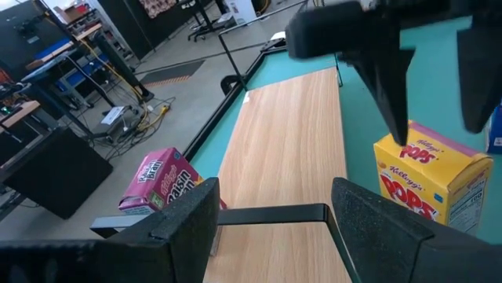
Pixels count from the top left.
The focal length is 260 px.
How far to the side of the end effector does the pink Raisin Bran box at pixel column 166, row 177 lie (metres)? Roughly is fine.
0.10 m left.

If the gripper moves 0.08 m in the direction it points, is it still short of the pink Raisin Bran box, or not? (yes/no)
Yes.

